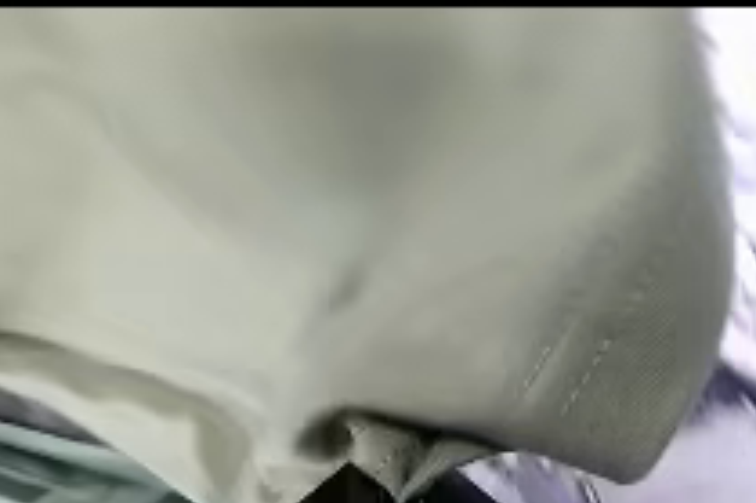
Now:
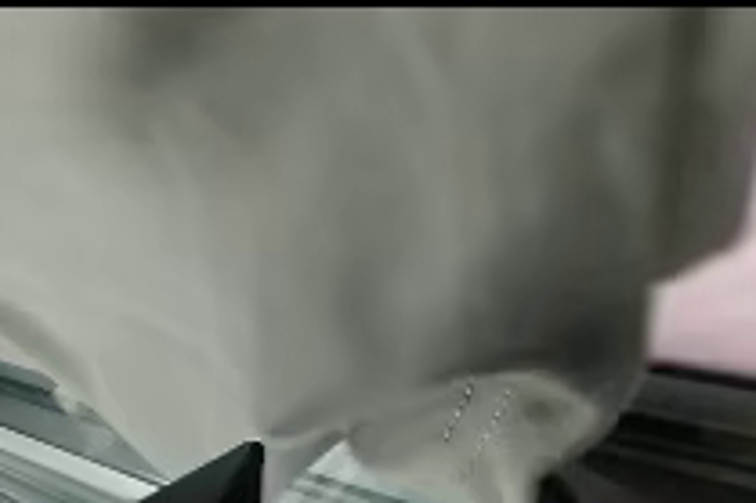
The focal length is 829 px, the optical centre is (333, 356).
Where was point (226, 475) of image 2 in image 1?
on the gripper
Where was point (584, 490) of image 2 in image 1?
on the gripper
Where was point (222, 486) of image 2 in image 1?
on the gripper
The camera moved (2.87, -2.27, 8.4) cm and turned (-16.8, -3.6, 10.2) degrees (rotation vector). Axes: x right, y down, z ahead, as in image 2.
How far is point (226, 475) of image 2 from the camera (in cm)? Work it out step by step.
Match in image 1: it moves with the camera, so can't triangulate
Depth ≈ 15.0 cm
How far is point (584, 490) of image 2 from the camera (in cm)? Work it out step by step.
Match in image 1: it moves with the camera, so can't triangulate
Depth ≈ 15.2 cm
